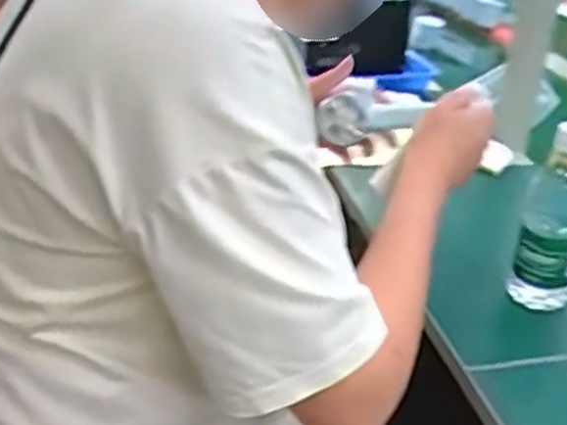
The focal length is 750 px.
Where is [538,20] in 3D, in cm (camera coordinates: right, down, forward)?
(35.0, -26.4, 101.9)

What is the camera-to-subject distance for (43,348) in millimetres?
528

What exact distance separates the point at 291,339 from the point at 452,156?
0.922 ft

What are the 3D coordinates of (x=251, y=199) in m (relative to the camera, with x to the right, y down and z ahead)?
(-0.021, -0.009, 0.488)

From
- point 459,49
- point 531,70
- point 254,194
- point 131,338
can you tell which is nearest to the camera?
point 254,194

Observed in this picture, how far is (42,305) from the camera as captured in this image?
1.689 feet

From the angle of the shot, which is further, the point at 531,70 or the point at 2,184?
the point at 531,70

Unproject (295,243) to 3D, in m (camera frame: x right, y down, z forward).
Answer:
(0.008, 0.020, 0.490)

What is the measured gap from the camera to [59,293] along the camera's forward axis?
1.682ft

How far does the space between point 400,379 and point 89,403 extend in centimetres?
23.0

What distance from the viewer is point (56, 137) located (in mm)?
478

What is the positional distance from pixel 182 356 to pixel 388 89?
801 mm

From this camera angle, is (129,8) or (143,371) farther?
(143,371)

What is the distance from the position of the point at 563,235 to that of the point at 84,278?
44.3 cm

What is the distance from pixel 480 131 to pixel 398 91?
561 millimetres

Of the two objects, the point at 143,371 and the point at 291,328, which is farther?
the point at 143,371

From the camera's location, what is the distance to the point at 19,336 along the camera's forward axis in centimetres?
52.6

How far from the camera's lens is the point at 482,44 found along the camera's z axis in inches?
77.31

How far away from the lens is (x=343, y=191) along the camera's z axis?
3.032ft

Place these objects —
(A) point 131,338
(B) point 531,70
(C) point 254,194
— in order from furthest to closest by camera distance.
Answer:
1. (B) point 531,70
2. (A) point 131,338
3. (C) point 254,194

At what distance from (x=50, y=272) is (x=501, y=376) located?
38.6 centimetres

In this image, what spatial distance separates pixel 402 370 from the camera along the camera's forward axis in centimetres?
56.5

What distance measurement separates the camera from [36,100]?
518mm
